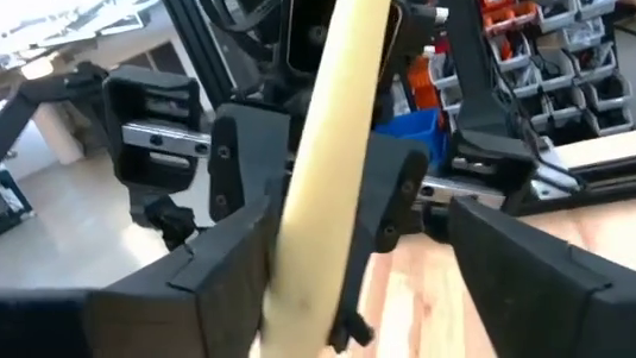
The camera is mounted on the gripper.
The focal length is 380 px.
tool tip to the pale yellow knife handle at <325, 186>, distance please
About 0.02 metres.
